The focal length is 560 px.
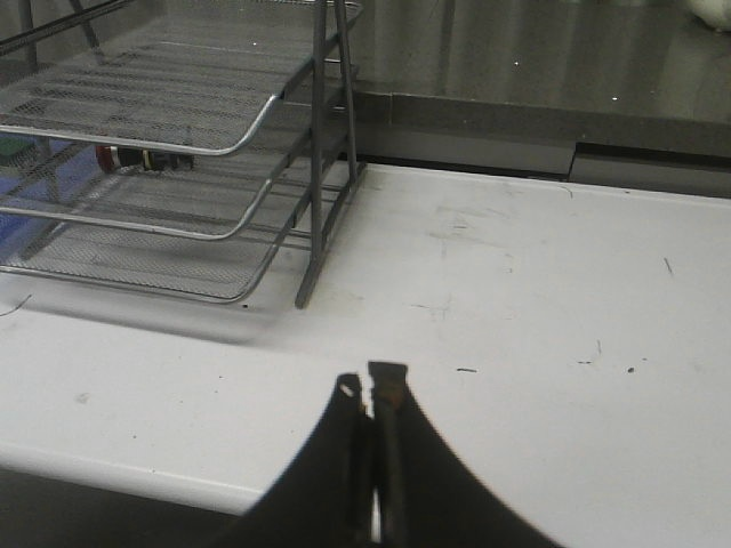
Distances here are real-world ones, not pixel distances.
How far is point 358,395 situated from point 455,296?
430 mm

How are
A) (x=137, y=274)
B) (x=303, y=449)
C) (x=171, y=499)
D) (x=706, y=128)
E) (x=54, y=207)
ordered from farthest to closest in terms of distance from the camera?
1. (x=706, y=128)
2. (x=54, y=207)
3. (x=137, y=274)
4. (x=171, y=499)
5. (x=303, y=449)

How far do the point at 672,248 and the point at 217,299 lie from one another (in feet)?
1.527

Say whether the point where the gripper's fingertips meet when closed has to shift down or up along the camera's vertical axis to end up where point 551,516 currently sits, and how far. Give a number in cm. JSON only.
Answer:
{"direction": "down", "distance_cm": 12.6}

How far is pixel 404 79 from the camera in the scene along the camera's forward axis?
0.714m

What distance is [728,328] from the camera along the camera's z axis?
0.495m

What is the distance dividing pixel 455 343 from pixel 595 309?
0.141 meters

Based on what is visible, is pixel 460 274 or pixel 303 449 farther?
pixel 460 274

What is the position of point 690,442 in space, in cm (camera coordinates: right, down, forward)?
(23.0, 12.7, 39.7)

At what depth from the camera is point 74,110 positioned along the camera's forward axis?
1.488 ft

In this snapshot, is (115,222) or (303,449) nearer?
(303,449)

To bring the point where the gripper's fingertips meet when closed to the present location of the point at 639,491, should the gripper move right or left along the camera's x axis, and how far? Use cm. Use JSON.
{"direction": "right", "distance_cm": 17.5}

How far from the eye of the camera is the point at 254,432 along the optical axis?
0.394 m

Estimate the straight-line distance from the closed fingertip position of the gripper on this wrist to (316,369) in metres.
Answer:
0.333

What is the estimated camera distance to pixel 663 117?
0.633 meters

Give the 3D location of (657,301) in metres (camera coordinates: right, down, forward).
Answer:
(0.272, 0.038, 0.522)

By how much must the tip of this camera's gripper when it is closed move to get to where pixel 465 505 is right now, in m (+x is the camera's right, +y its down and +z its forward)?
(0.010, -0.002, -0.048)

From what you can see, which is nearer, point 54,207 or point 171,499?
point 171,499

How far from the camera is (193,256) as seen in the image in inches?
21.78

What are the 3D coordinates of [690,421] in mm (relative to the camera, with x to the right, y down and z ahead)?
(238, 117, 411)

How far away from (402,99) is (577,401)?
404 mm

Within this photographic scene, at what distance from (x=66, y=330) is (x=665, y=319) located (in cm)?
51.5

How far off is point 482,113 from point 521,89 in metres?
0.071

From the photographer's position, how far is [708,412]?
41.8cm

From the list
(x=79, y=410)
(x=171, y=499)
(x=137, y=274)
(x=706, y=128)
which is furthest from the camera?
(x=706, y=128)

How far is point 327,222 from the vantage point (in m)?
0.578

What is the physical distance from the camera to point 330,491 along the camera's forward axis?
0.073 m
